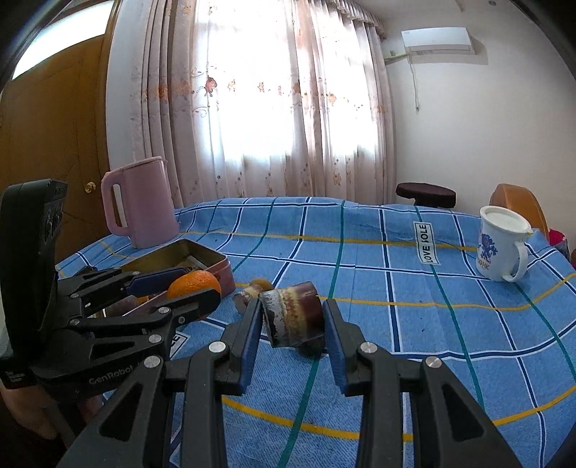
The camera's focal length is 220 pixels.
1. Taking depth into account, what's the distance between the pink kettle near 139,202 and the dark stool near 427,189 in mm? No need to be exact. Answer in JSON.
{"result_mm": 2126}
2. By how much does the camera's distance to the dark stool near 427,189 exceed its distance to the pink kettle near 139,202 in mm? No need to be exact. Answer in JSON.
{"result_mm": 1294}
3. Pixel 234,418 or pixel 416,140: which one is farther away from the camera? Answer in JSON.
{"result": "pixel 416,140"}
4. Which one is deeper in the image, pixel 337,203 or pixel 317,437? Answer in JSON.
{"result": "pixel 337,203"}
